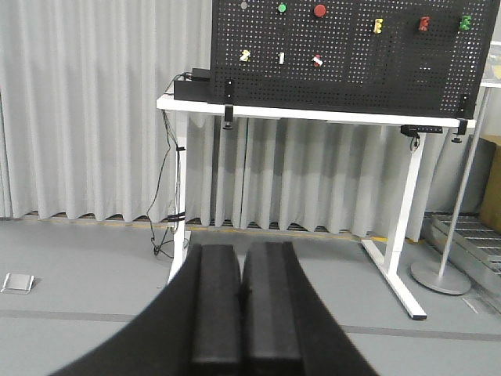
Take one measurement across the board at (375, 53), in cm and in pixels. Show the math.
True size ≈ 97.8 cm
Endpoints: (211, 44), (485, 60)
Size in pixels = √((485 − 211)² + (60 − 44)²) = 274 px
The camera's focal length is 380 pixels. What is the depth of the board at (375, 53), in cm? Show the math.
Depth = focal length × true size ÷ size in pixels = 380 × 97.8 ÷ 274 = 135.6 cm
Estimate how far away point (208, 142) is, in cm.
212.2
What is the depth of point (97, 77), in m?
2.005
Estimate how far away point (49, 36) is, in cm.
198.7
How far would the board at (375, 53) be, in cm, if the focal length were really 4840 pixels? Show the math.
Depth = focal length × true size ÷ size in pixels = 4840 × 97.8 ÷ 274 = 1727.6 cm
